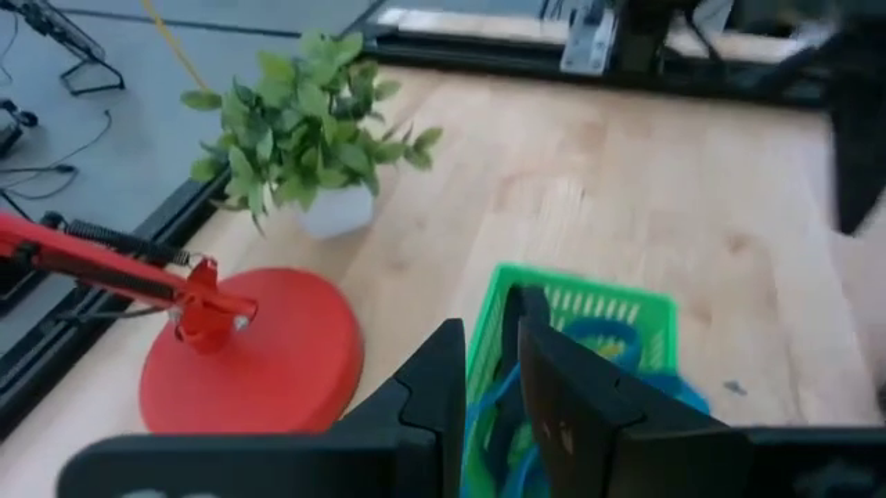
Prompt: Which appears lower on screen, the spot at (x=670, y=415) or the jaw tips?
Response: the spot at (x=670, y=415)

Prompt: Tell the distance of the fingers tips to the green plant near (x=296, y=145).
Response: roughly 9.4 inches

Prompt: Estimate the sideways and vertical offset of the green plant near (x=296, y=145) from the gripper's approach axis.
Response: 4.4 inches to the left, 0.8 inches up

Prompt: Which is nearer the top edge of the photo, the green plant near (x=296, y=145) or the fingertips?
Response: the green plant near (x=296, y=145)

